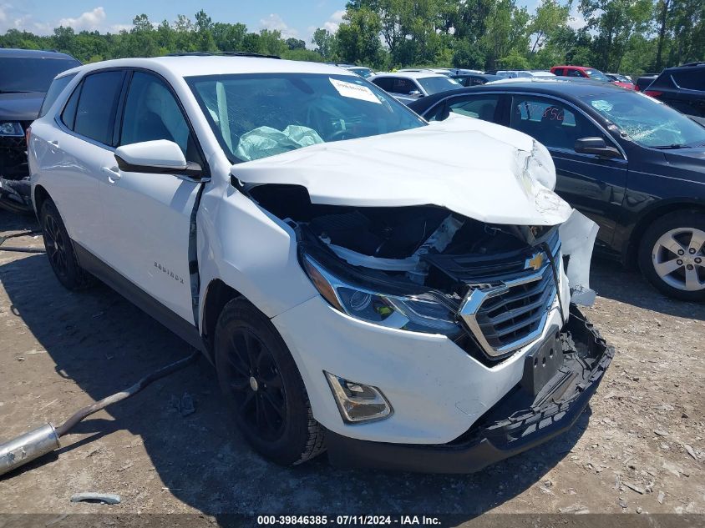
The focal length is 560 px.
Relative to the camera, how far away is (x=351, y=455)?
2.23m

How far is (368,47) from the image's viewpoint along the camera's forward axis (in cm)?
4522

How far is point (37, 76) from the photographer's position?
8324 mm

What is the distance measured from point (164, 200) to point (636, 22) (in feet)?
149

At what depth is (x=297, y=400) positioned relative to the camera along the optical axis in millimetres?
2301

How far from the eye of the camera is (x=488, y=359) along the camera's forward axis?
212 centimetres

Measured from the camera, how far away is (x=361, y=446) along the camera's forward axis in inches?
86.2

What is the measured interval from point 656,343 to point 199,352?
305 centimetres

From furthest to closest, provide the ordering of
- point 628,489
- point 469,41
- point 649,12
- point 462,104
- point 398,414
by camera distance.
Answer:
1. point 469,41
2. point 649,12
3. point 462,104
4. point 628,489
5. point 398,414

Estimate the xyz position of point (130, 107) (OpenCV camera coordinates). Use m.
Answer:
(-1.40, -0.99, 3.52)

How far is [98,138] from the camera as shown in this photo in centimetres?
378

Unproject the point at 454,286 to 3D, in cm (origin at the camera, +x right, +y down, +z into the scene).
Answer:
(40, 9, 215)

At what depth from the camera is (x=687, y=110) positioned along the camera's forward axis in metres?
8.70

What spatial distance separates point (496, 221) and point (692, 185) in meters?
2.98

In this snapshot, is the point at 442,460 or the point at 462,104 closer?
the point at 442,460

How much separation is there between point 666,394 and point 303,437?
85.3 inches

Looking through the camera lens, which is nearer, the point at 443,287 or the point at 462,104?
the point at 443,287

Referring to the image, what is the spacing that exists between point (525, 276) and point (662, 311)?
260cm

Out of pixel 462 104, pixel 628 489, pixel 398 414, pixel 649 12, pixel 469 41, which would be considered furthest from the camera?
pixel 469 41

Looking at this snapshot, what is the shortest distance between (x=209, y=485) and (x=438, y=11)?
5580 centimetres

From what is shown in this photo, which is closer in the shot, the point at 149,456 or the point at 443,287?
the point at 443,287

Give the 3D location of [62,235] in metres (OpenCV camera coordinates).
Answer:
(-2.34, -0.23, 4.49)

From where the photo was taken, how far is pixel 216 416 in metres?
3.07
